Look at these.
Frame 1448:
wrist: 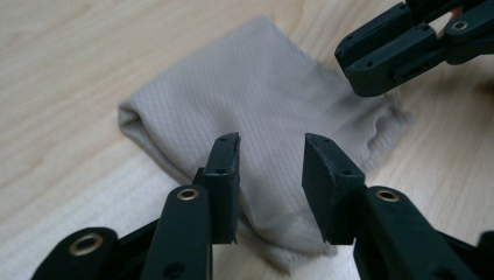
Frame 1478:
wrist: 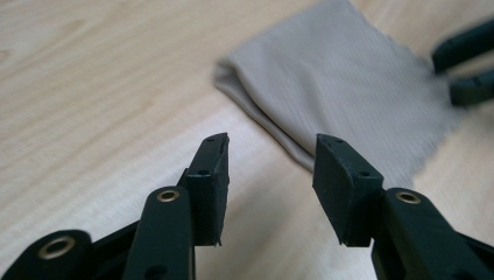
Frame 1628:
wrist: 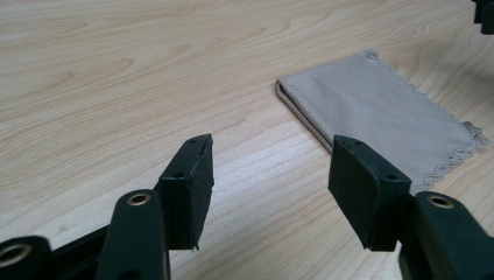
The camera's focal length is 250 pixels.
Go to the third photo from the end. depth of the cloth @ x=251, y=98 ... 16 cm
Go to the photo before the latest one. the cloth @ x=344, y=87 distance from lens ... 16 cm
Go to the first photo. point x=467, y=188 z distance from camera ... 14 cm
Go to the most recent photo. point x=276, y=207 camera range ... 15 cm
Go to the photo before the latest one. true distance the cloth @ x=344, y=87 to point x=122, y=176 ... 14 cm
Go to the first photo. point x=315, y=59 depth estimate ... 18 cm
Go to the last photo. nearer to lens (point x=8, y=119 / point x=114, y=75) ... point x=8, y=119
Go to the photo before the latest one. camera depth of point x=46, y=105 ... 15 cm
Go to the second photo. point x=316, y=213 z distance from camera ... 12 cm
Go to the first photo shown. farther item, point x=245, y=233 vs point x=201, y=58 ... point x=201, y=58
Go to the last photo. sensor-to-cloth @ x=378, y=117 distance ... 20 cm
